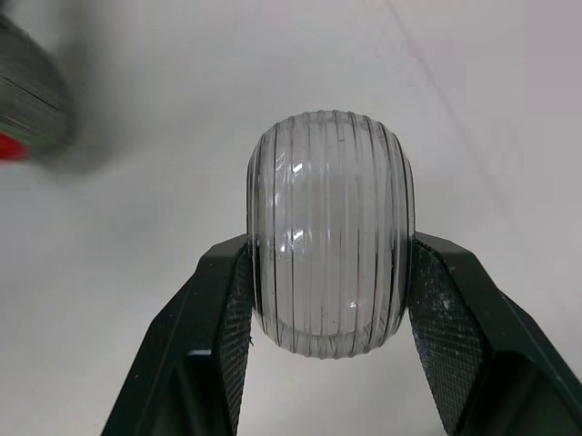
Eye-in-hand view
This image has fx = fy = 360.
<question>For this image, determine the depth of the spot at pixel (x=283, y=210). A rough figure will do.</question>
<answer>3 inches.</answer>
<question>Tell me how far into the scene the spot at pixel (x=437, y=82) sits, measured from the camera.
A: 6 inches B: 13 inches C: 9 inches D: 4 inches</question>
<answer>C</answer>
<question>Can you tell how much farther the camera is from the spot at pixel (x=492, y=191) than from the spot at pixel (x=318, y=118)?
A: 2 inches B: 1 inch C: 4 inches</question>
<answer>C</answer>
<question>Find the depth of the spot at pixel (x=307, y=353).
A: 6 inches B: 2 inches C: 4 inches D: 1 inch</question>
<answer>C</answer>
